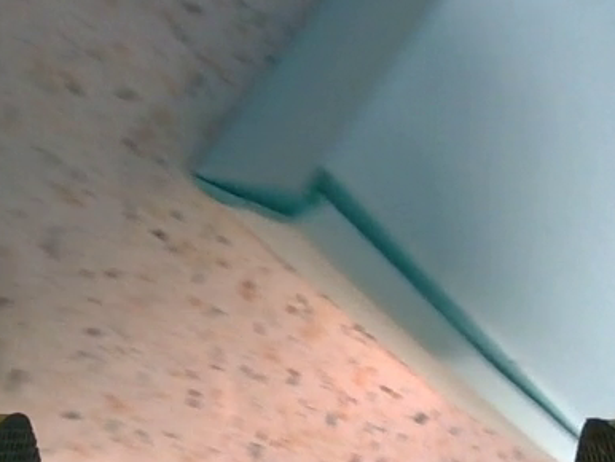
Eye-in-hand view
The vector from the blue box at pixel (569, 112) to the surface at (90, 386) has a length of 10cm.
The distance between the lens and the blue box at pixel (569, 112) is 12cm.
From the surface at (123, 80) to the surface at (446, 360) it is 8cm.
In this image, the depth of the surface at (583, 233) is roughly 12cm.
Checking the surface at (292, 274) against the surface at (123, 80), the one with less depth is the surface at (123, 80).
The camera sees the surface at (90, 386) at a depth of 11cm.
